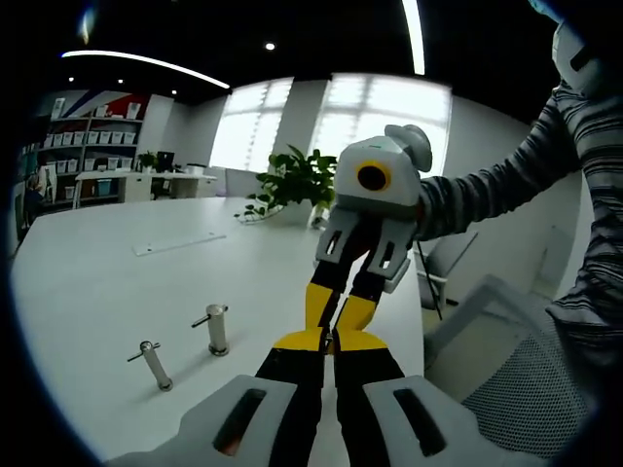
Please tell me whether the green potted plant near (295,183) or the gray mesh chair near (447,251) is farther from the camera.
It's the gray mesh chair.
